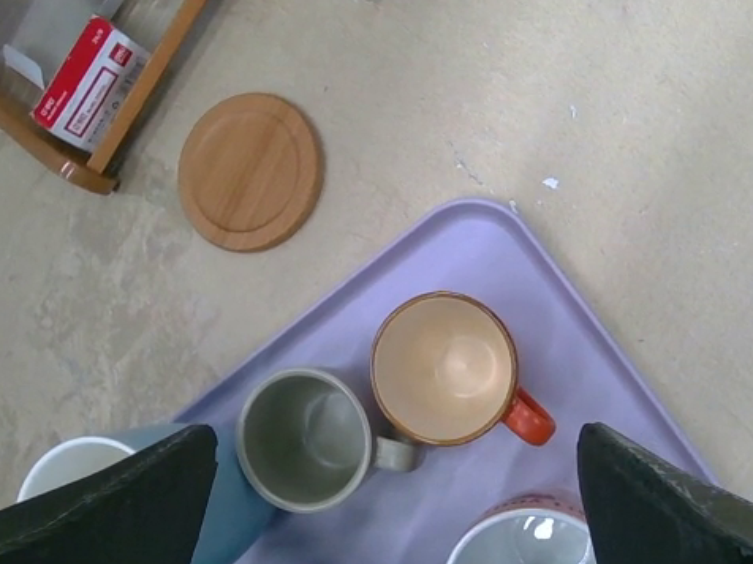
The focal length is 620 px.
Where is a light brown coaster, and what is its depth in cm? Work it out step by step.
Location: (250, 166)
Endpoints: (250, 94), (250, 250)
Apparent size = 250 - 94 = 156 px
True size ≈ 8.9 cm
Depth = focal length · true size / apparent size = 620 · 8.9 / 156 = 35.4 cm
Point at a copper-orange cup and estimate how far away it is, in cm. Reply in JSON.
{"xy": [443, 351], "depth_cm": 30.1}
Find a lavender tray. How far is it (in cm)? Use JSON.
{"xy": [394, 533], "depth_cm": 32.0}
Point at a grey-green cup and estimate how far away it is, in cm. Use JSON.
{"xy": [310, 446], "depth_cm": 32.4}
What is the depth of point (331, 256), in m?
0.337
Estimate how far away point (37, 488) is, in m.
0.256
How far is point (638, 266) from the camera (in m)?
0.294
